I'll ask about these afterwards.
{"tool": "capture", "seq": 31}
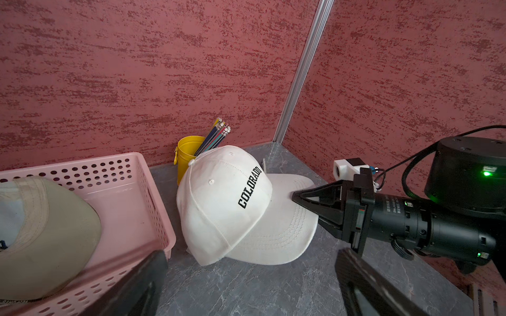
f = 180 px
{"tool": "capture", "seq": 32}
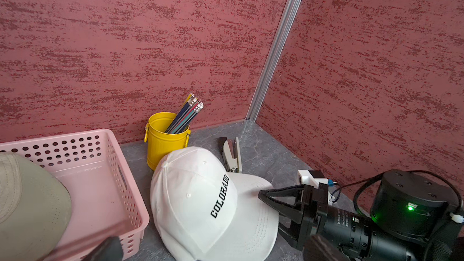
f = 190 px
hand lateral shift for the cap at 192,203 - Left: 30 mm.
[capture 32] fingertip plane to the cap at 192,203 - 154 mm.
